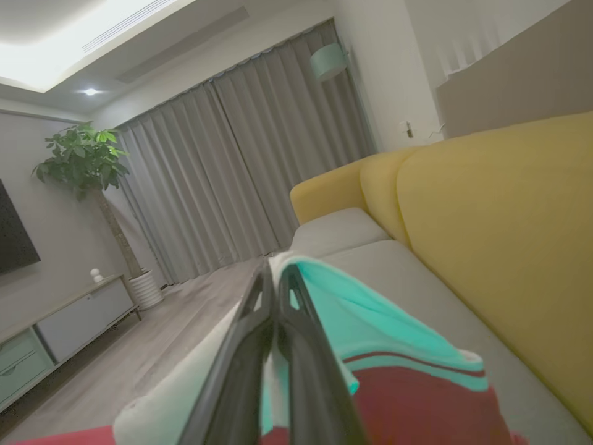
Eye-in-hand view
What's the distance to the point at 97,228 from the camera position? Looks like 10.2 feet.
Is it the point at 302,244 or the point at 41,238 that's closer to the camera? Should be the point at 302,244.
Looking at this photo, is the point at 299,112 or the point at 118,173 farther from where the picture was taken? Farther: the point at 299,112
